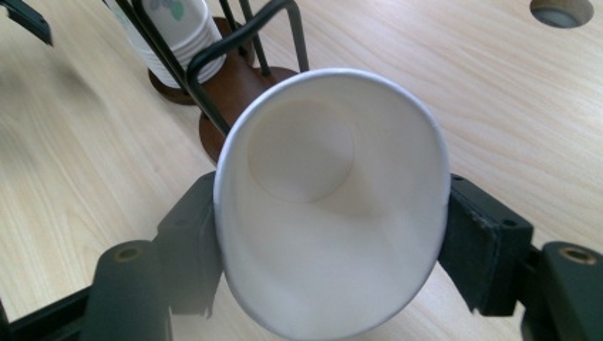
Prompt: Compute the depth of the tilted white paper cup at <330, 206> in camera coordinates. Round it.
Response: Its depth is about 0.14 meters.

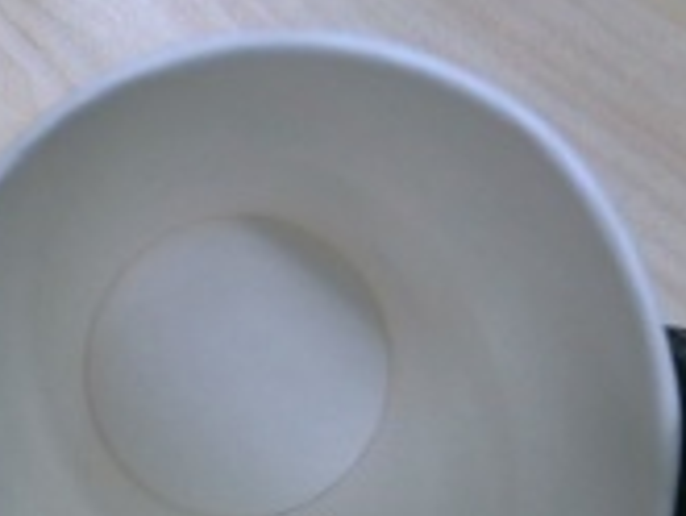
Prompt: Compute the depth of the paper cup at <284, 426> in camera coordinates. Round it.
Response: Its depth is about 0.15 meters.

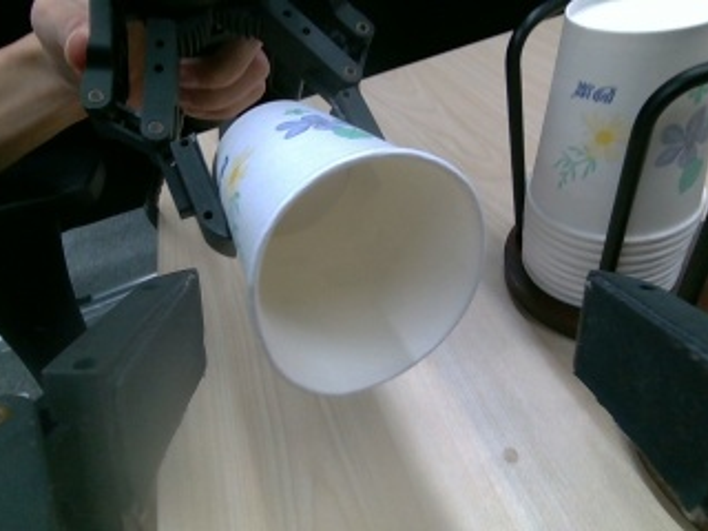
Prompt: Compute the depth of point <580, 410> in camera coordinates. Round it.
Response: Its depth is about 0.21 meters.

